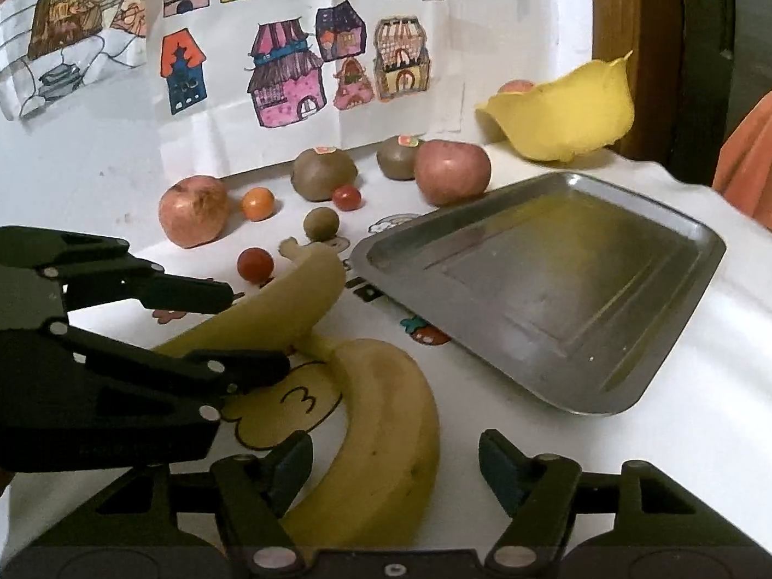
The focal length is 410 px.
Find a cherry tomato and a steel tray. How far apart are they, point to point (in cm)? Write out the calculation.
Cherry tomato: at (255, 264), depth ≈ 26.7 cm
Steel tray: at (571, 281), depth ≈ 25.9 cm
Difference across the image ≈ 21.6 cm
Depth difference = 26.7 − 25.9 = 0.8 cm
Straight-line distance = √(difference across the image² + depth difference²) = √(21.6² + 0.8²) = 21.6 cm
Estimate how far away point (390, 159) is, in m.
0.40
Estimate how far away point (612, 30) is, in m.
0.41
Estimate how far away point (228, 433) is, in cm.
18.0
